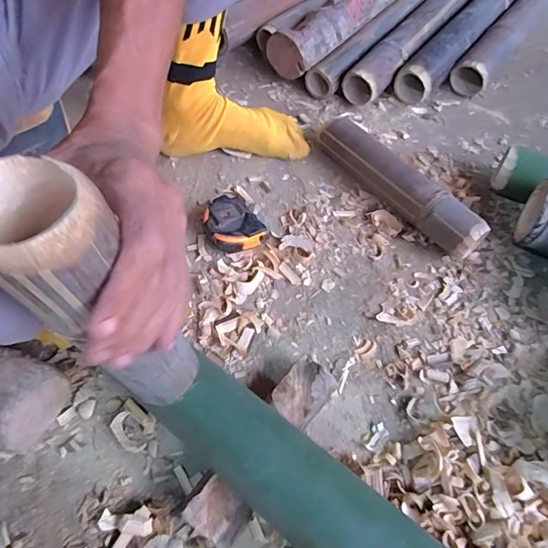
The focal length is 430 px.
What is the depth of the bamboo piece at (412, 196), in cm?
55.7
